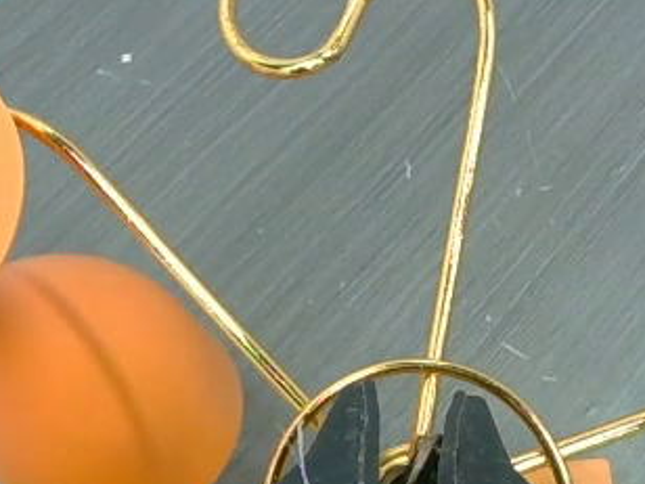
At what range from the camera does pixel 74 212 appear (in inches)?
21.46

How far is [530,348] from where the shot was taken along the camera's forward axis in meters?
0.475

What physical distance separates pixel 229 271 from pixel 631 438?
26.1 cm

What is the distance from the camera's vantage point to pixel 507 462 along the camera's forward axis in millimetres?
104

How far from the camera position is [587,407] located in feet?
1.499

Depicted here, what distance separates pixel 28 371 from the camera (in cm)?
21.2

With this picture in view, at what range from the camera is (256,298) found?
0.508 metres

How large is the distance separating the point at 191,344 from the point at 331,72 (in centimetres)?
33.2

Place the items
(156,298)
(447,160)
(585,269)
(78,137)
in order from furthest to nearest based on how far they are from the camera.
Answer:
(78,137) > (447,160) > (585,269) > (156,298)

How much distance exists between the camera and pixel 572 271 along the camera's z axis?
49.1 cm

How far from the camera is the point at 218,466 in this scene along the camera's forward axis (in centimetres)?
28.3

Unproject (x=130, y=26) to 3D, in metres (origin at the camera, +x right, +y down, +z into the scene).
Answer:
(-0.130, -0.147, 0.598)

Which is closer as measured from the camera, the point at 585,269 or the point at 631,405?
the point at 631,405

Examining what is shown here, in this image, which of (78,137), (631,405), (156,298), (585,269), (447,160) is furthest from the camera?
(78,137)

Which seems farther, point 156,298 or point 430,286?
point 430,286

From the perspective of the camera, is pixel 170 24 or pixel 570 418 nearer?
pixel 570 418

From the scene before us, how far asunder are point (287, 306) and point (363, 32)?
20.2 cm

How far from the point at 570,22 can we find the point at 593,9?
20mm

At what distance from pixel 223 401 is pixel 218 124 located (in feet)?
1.010

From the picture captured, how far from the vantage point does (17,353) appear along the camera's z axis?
8.35 inches

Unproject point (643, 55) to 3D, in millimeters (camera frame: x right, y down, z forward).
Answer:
(218, -126, 546)

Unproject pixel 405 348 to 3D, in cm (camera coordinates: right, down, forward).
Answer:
(5.0, 6.4, 48.4)

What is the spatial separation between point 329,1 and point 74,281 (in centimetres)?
39.7
